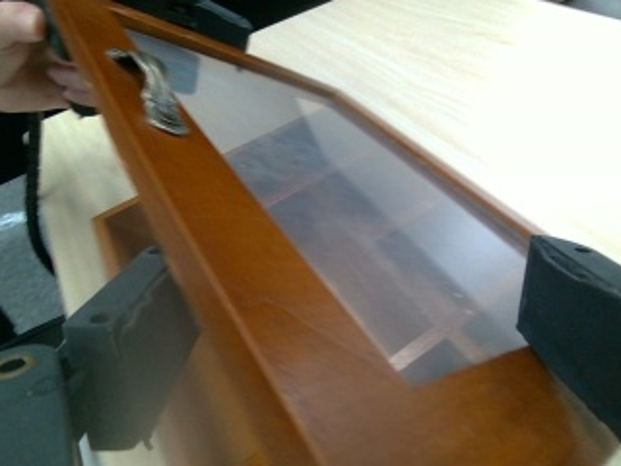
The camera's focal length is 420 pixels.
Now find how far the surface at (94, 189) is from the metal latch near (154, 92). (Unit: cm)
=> 30.9 cm.
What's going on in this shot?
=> A hand is holding up the clear-paneled lid of a brown wooden box with divided compartments on a light wood-grain table, with dark gripper jaws at the edges.
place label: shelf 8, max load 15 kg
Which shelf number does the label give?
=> Shelf 8
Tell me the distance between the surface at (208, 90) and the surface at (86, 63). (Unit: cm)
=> 9.2 cm.
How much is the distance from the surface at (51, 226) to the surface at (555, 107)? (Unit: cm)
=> 45.5 cm.
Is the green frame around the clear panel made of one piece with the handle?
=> The frame is orange-brown, not green, and the metal piece looks like a separate part attached to it.
